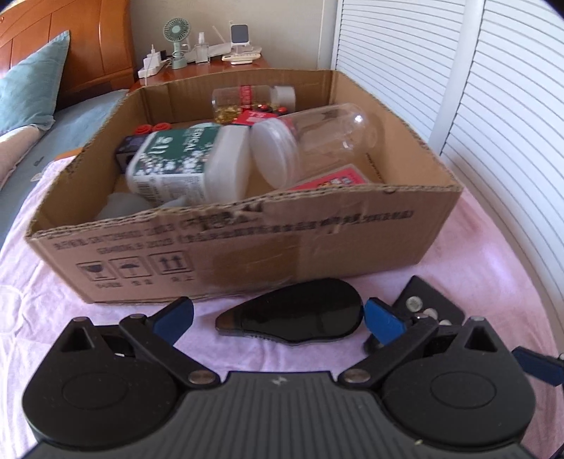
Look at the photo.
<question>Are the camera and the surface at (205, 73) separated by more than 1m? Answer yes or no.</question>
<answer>no</answer>
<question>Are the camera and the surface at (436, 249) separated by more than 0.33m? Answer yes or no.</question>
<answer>no</answer>
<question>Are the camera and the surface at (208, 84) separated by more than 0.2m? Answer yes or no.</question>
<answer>yes</answer>
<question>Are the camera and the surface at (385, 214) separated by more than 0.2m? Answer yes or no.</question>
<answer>no</answer>
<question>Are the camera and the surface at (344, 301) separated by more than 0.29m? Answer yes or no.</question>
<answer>no</answer>
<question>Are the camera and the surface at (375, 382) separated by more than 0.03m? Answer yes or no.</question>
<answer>yes</answer>
